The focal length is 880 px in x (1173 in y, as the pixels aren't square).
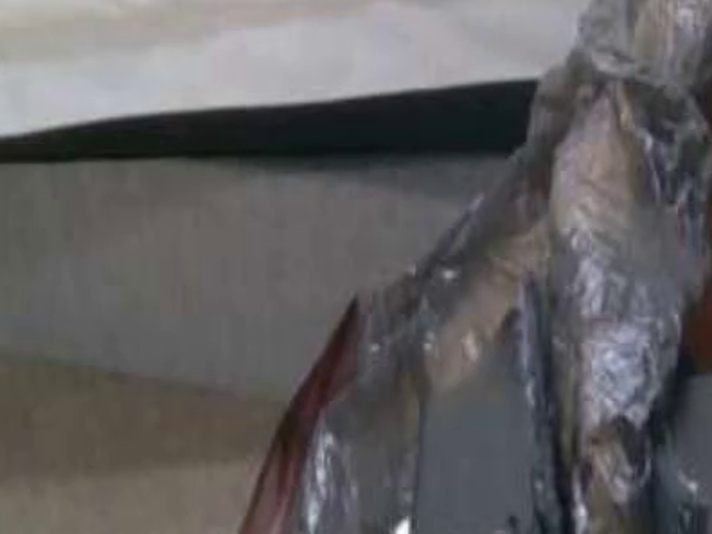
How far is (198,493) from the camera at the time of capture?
65.0cm

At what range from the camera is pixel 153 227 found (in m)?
0.584

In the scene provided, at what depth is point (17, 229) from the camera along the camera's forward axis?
0.606 m

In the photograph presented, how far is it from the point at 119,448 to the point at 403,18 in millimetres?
376

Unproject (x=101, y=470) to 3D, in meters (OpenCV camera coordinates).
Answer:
(-0.178, 0.110, 0.660)

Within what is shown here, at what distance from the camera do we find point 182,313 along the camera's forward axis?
626 mm

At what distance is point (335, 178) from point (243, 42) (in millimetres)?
138

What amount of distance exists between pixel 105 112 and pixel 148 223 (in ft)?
0.472

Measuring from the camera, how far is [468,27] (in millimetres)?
401

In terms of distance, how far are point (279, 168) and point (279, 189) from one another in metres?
0.010

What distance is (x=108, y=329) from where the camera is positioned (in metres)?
0.648

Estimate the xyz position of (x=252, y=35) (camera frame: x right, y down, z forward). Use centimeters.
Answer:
(-4.4, -7.7, 41.2)

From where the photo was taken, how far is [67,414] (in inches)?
26.98

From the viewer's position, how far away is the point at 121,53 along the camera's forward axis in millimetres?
427

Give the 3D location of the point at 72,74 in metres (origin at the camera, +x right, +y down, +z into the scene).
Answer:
(-0.128, -0.065, 0.436)

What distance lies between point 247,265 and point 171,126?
90 mm

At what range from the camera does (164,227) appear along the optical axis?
583 millimetres

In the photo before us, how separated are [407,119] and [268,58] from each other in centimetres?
11.6
